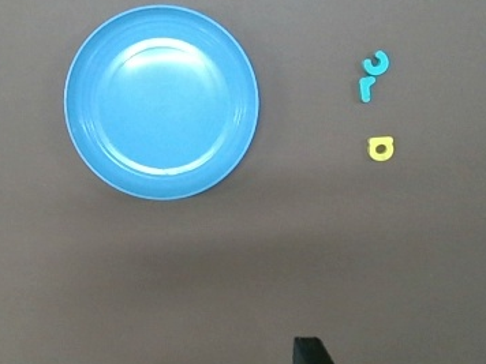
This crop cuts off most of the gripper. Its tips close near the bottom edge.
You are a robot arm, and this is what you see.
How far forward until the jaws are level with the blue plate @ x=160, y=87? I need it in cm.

39.6

